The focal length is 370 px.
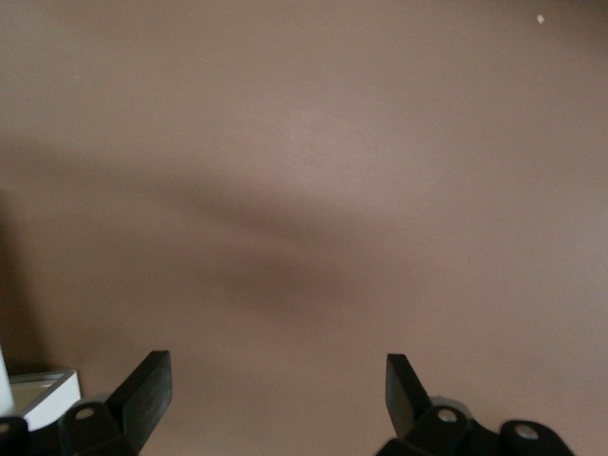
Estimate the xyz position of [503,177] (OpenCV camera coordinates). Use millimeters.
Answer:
(222, -59, 410)

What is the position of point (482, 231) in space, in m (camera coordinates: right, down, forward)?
(0.201, 0.002, 0.419)

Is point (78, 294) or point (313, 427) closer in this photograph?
point (78, 294)

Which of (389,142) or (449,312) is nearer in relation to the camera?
(389,142)

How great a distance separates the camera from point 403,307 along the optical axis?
0.432 metres

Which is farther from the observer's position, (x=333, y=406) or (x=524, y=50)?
(x=333, y=406)

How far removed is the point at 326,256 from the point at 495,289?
204 mm

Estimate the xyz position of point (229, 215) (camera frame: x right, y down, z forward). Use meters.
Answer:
(-0.086, -0.016, 0.413)

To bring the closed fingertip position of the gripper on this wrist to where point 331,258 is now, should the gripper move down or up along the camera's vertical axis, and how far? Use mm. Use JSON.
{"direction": "up", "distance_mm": 26}

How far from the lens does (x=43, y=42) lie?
38.2cm

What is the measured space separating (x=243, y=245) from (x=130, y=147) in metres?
0.163

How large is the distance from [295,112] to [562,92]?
0.292 meters

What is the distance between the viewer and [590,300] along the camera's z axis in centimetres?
43.3

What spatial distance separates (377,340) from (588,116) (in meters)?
0.344

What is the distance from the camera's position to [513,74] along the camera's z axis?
0.393m

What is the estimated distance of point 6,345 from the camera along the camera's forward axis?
0.433m

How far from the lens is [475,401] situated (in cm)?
45.2

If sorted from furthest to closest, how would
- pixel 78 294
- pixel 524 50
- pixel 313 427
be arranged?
pixel 313 427 > pixel 78 294 > pixel 524 50

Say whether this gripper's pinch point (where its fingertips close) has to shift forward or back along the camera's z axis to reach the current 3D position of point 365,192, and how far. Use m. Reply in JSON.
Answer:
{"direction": "forward", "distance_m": 0.247}

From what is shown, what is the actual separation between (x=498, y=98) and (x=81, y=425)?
44.7 centimetres

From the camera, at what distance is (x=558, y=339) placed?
1.445ft

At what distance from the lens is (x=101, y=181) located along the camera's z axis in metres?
0.406

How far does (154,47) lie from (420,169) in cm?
31.4

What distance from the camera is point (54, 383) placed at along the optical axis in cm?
40.8

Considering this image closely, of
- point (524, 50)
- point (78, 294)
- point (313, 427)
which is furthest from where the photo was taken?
point (313, 427)

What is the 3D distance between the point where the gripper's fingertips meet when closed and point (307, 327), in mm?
276

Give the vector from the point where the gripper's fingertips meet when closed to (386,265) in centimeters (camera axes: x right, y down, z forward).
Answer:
(10.3, -1.8, 26.0)
